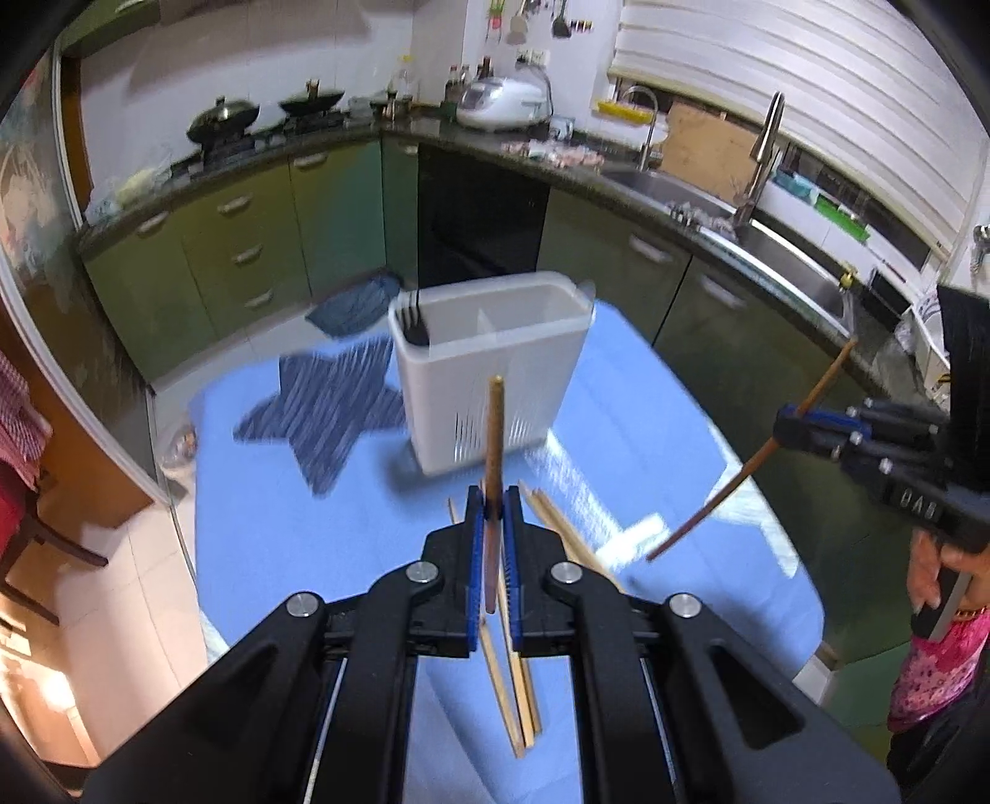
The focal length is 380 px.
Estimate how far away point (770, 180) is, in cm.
79.4
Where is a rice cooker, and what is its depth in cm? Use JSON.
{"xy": [493, 104], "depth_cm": 103.1}
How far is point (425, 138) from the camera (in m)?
1.051
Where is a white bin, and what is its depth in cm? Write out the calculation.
Location: (479, 319)
Edge pixels: (401, 386), (578, 354)
Size in the image = sqrt((578 - 401)^2 + (386 - 354)^2) = 180 px
Real size: about 13.6 cm
Depth = focal length * real size / size in the image = 380 * 13.6 / 180 = 28.7 cm
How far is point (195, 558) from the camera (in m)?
0.260
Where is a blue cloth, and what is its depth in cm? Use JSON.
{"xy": [630, 431], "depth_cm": 40.6}
